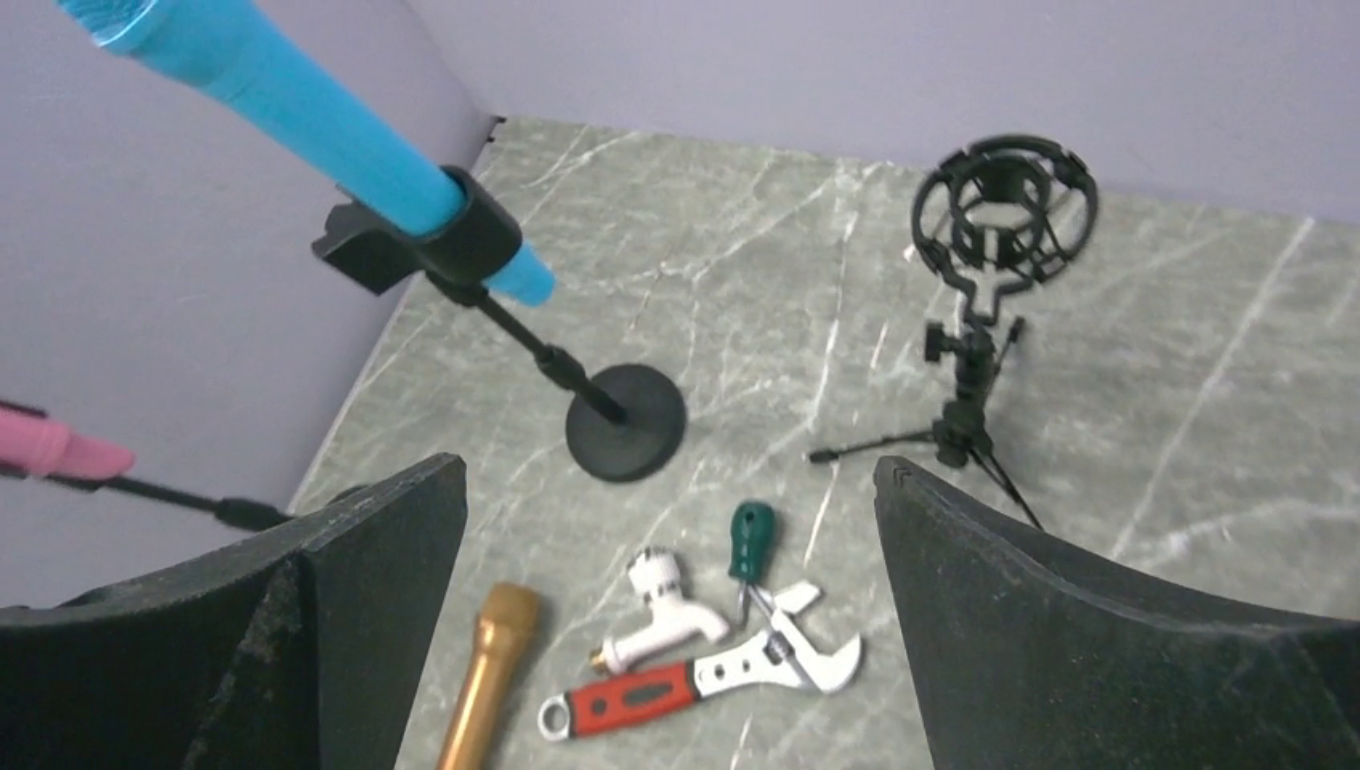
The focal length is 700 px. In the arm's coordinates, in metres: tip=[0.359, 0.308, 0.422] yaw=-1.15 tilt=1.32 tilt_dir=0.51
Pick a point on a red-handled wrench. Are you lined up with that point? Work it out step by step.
Red-handled wrench: pixel (777, 658)
Spot straight below the gripper: (869, 632)
Offset right in the image ≈ -0.066 m
Offset up in the image ≈ -0.017 m
Image right, in the arm's axes = (cos(yaw), sin(yaw)) = (cos(-1.15), sin(-1.15)) = (0.408, -0.913)
Image up, in the arm's axes = (-sin(yaw), cos(yaw)) = (0.913, 0.408)
Move = offset right · image right + offset up · image up = -0.066 · (0.408, -0.913) + (-0.017) · (0.913, 0.408) = (-0.042, 0.053) m
Target = tip + move = (0.359, 0.308) + (-0.042, 0.053) = (0.317, 0.361) m
Length of the move = √((-0.042)² + 0.053²) = 0.068 m
Lined up (within 0.02 m)? 0.068 ≥ 0.02, so no
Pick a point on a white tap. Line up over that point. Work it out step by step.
White tap: pixel (682, 616)
Spot straight below the gripper: (869, 632)
Offset right in the image ≈ -0.134 m
Offset up in the image ≈ 0.013 m
Image right, in the arm's axes = (cos(yaw), sin(yaw)) = (cos(-1.15), sin(-1.15)) = (0.408, -0.913)
Image up, in the arm's axes = (-sin(yaw), cos(yaw)) = (0.913, 0.408)
Move = offset right · image right + offset up · image up = -0.134 · (0.408, -0.913) + 0.013 · (0.913, 0.408) = (-0.043, 0.128) m
Target = tip + move = (0.359, 0.308) + (-0.043, 0.128) = (0.316, 0.436) m
Length of the move = √((-0.043)² + 0.128²) = 0.135 m
Lined up before moving (within 0.02 m)? 0.135 ≥ 0.02, so no
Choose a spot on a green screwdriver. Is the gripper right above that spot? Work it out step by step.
Green screwdriver: pixel (752, 520)
Spot straight below the gripper: (869, 632)
Offset right in the image ≈ -0.076 m
Offset up in the image ≈ 0.081 m
Image right, in the arm's axes = (cos(yaw), sin(yaw)) = (cos(-1.15), sin(-1.15)) = (0.408, -0.913)
Image up, in the arm's axes = (-sin(yaw), cos(yaw)) = (0.913, 0.408)
Move = offset right · image right + offset up · image up = -0.076 · (0.408, -0.913) + 0.081 · (0.913, 0.408) = (0.043, 0.102) m
Target = tip + move = (0.359, 0.308) + (0.043, 0.102) = (0.402, 0.410) m
Length of the move = √(0.043² + 0.102²) = 0.111 m
Lined up (within 0.02 m)? 0.111 ≥ 0.02, so no
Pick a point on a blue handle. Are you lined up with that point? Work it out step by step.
Blue handle: pixel (206, 40)
Spot straight below the gripper: (869, 632)
Offset right in the image ≈ -0.152 m
Offset up in the image ≈ 0.151 m
Image right, in the arm's axes = (cos(yaw), sin(yaw)) = (cos(-1.15), sin(-1.15)) = (0.408, -0.913)
Image up, in the arm's axes = (-sin(yaw), cos(yaw)) = (0.913, 0.408)
Move = offset right · image right + offset up · image up = -0.152 · (0.408, -0.913) + 0.151 · (0.913, 0.408) = (0.076, 0.200) m
Target = tip + move = (0.359, 0.308) + (0.076, 0.200) = (0.435, 0.508) m
Length of the move = √(0.076² + 0.200²) = 0.214 m
Lined up (within 0.02 m)? 0.214 ≥ 0.02, so no
